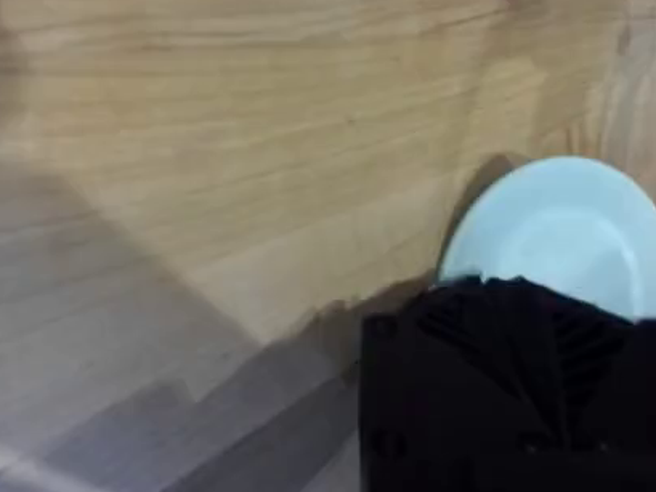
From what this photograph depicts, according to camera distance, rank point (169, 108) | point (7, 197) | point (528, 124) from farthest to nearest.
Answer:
point (528, 124) → point (169, 108) → point (7, 197)

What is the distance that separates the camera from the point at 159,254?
4.88 inches

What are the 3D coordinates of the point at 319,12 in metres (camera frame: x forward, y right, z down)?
(0.150, -0.002, -0.060)

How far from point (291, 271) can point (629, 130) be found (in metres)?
0.278

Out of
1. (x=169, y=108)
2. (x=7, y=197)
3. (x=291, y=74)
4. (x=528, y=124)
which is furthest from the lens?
(x=528, y=124)

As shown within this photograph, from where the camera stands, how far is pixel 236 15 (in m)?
0.132

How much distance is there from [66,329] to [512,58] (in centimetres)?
18.9

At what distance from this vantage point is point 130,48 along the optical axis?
0.377 feet

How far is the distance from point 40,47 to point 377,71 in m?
0.093

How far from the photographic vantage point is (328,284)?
0.533 feet

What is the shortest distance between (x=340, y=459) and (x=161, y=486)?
61 mm

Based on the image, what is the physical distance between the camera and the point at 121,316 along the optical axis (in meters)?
0.119

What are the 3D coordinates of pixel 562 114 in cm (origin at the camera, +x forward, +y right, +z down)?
(26.7, 10.8, -6.1)

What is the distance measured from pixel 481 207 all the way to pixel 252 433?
10.6 cm

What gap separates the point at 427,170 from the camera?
0.630 feet

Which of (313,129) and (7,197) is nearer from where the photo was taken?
(7,197)

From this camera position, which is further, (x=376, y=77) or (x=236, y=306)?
(x=376, y=77)

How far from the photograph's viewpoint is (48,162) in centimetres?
10.6

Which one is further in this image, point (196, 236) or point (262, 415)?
point (262, 415)

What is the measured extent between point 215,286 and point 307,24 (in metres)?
0.069

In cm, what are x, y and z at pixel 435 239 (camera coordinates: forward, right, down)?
(18.9, 3.5, -0.2)

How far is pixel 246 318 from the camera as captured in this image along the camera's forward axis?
143 mm

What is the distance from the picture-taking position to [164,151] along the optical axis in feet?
0.401
